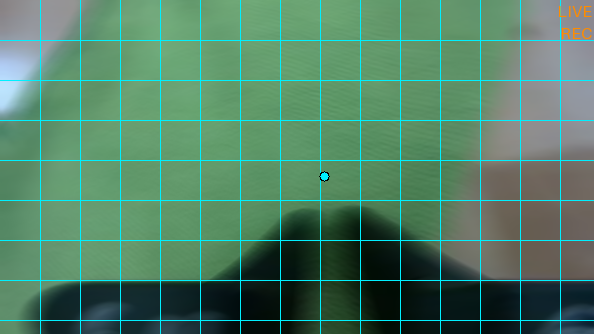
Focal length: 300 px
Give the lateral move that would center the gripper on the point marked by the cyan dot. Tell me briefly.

Something like 1 millimetre to the left.

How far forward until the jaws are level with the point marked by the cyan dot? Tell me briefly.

7 millimetres or so.

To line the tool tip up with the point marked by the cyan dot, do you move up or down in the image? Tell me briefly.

It's up.

